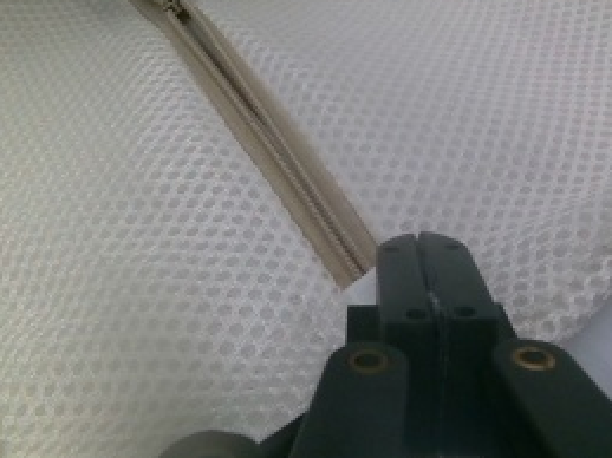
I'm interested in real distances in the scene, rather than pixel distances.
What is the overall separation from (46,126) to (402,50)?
0.105m

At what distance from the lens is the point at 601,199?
0.096 m

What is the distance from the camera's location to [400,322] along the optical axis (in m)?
0.072

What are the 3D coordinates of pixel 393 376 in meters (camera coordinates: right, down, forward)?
(0.011, 0.018, 0.063)

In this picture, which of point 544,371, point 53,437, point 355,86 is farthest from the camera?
point 355,86

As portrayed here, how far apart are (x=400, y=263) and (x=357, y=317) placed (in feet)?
0.043

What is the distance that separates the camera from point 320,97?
13.9cm

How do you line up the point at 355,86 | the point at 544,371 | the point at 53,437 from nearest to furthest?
the point at 544,371 < the point at 53,437 < the point at 355,86

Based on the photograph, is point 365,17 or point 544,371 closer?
point 544,371

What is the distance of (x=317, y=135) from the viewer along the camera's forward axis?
0.127 meters

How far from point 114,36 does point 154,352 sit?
0.408 feet

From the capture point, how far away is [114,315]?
0.321 feet

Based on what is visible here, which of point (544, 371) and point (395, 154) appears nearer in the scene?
point (544, 371)

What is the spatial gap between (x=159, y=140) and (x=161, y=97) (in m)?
0.022

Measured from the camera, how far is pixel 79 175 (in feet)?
0.421

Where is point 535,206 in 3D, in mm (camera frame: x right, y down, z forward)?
(48, -5, 102)

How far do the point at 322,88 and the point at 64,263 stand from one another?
0.254 feet

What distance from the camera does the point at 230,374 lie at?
89 millimetres

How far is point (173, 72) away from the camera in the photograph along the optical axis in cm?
15.5

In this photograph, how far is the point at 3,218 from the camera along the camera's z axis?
0.419ft

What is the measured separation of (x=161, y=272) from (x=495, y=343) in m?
0.062

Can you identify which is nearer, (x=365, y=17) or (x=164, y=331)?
(x=164, y=331)

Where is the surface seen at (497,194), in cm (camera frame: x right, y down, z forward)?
(4.1, -0.7, 10.7)
